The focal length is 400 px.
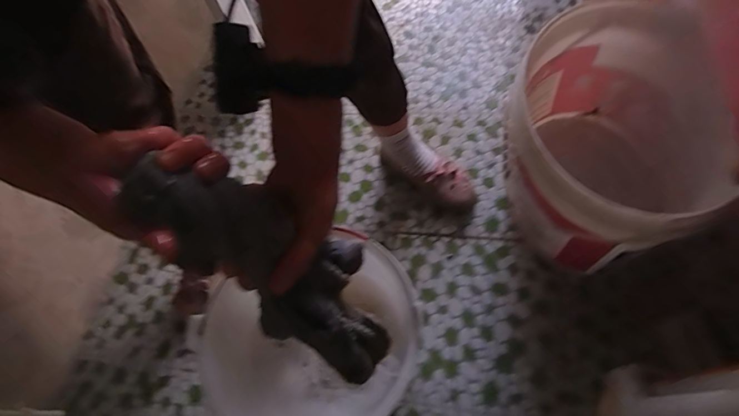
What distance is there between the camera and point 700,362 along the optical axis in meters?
0.571

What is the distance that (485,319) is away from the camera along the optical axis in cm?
70.9

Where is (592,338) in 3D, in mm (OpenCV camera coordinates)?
(363, 212, 658)

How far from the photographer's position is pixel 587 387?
639 mm

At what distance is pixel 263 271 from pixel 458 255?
1.750ft

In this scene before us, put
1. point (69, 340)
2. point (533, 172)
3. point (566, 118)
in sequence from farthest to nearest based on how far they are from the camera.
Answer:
point (566, 118)
point (69, 340)
point (533, 172)

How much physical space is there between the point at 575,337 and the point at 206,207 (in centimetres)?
63.2

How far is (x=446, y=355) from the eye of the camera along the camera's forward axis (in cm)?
68.9

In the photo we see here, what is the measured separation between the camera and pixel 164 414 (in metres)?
0.719

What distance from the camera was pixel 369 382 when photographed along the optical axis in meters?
0.584

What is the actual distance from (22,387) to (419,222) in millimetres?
752

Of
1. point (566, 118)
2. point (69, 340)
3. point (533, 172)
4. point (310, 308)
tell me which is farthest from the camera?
point (566, 118)

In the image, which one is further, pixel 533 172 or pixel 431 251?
pixel 431 251

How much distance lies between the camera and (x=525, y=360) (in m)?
0.669

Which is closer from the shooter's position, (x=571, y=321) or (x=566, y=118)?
(x=571, y=321)

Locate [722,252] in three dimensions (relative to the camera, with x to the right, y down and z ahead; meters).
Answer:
(0.600, 0.076, 0.686)

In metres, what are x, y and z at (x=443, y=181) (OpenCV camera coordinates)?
(0.146, -0.052, 0.801)

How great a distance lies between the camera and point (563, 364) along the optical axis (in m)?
0.655

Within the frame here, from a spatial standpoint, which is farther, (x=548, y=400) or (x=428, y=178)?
(x=428, y=178)

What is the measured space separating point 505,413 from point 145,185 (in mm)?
619

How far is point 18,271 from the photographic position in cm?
69.4

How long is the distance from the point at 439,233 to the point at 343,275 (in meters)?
0.485

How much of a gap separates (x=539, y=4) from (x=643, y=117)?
1.495 ft
